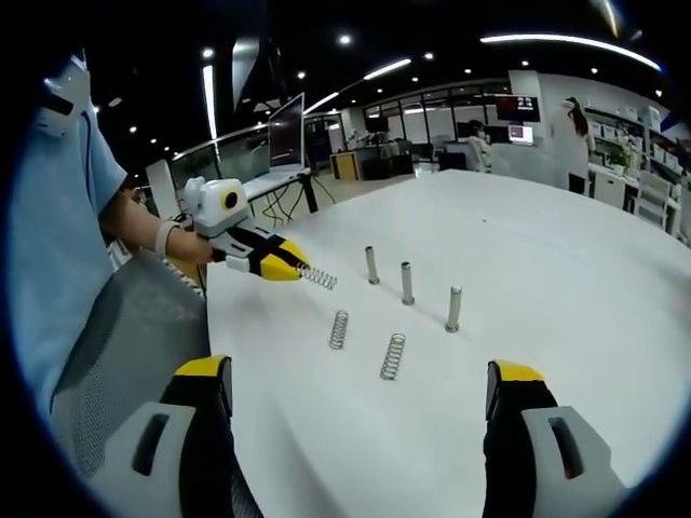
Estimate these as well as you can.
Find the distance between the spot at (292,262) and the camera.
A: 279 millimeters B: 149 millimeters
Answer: A
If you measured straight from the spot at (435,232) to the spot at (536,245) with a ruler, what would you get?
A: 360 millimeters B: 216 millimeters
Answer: B
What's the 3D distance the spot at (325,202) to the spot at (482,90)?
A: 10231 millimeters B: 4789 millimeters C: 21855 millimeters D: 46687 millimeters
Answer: B
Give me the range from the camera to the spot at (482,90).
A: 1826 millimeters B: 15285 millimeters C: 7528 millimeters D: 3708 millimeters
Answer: D
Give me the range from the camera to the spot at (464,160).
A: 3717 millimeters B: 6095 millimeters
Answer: A
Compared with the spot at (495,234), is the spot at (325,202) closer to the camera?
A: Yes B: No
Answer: B
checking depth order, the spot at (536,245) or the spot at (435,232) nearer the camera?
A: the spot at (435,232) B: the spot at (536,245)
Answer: B
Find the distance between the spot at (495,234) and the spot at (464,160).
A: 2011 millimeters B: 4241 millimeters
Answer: B
